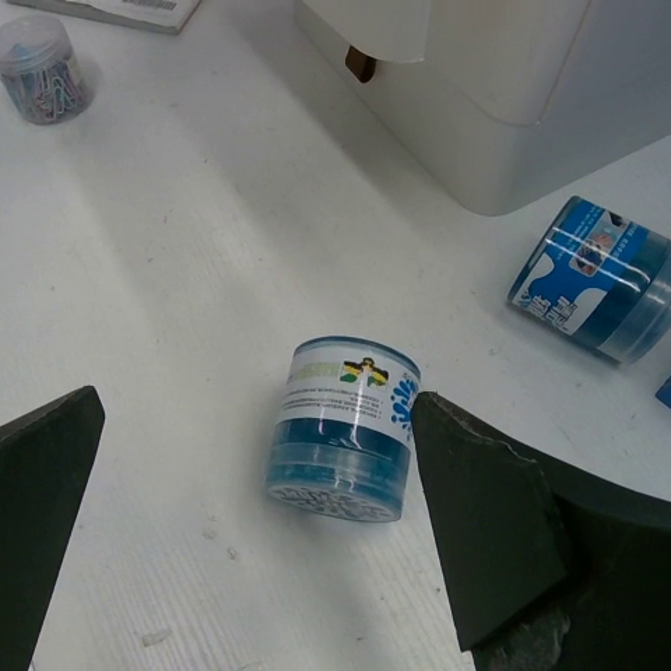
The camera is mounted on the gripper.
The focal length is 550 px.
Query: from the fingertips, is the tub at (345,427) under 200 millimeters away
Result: yes
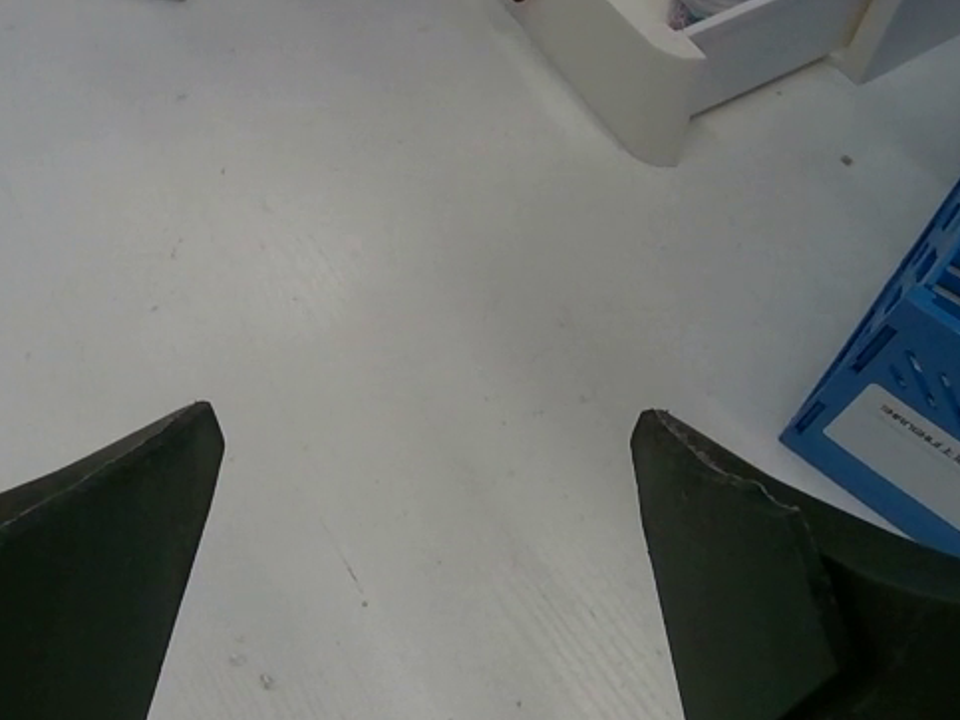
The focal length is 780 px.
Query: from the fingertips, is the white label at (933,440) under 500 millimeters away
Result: yes
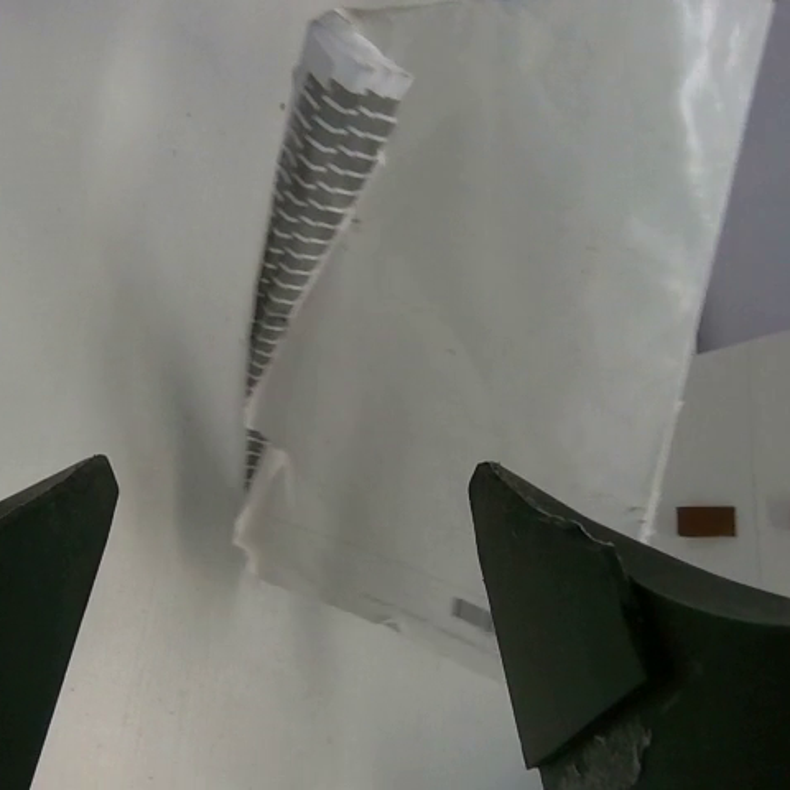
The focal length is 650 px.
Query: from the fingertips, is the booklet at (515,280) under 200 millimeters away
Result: yes
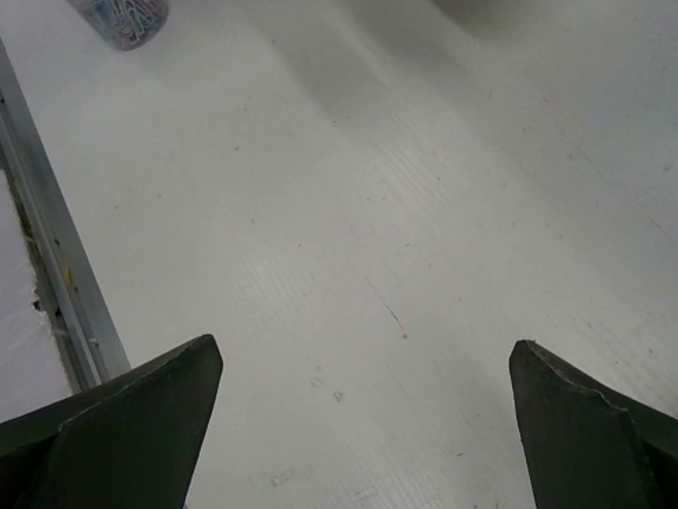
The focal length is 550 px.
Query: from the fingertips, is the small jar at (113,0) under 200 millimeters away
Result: no
